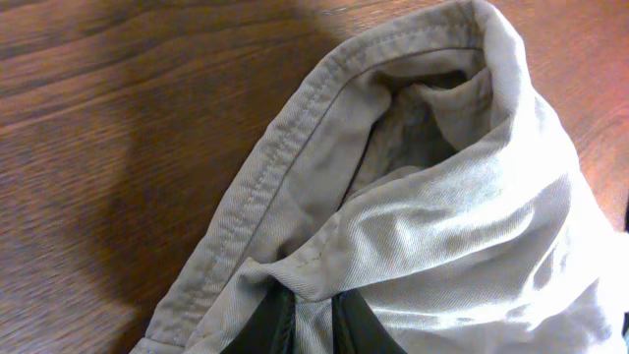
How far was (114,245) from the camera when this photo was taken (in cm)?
9.1

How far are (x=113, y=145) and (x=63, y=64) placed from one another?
2.2 cm

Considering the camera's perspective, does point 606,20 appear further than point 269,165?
Yes

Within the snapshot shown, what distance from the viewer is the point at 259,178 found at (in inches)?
4.24

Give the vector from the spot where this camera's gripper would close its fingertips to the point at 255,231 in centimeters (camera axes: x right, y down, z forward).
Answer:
(-1.9, -1.6, 1.2)

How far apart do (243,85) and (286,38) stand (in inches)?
0.89

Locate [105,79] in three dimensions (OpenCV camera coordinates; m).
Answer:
(-0.055, -0.026, 0.083)

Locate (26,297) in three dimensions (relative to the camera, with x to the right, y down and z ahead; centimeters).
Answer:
(-7.5, 3.1, 8.2)

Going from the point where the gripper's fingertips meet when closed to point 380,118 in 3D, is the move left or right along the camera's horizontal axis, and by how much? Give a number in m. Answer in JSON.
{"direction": "right", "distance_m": 0.027}

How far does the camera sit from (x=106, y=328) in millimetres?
94

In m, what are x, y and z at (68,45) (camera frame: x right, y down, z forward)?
(-0.061, -0.032, 0.078)

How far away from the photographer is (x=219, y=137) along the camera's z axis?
102 millimetres

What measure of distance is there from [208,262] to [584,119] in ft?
1.030

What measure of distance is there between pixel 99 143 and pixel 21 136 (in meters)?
0.016

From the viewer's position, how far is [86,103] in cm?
8.2

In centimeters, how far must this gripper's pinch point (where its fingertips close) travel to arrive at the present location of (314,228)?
2.7

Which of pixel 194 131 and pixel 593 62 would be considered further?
pixel 593 62

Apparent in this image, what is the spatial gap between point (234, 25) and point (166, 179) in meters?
0.052

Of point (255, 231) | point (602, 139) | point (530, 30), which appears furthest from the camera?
point (602, 139)

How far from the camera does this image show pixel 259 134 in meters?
0.109

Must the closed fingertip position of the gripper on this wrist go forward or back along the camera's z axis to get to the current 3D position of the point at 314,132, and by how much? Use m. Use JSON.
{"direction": "forward", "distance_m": 0.019}

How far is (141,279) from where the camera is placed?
9.7cm

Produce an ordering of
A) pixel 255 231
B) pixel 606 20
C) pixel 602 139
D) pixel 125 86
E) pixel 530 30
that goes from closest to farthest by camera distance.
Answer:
pixel 125 86, pixel 255 231, pixel 530 30, pixel 606 20, pixel 602 139

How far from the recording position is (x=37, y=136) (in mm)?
78

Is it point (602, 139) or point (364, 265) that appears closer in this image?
point (364, 265)

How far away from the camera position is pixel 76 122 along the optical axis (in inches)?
3.20
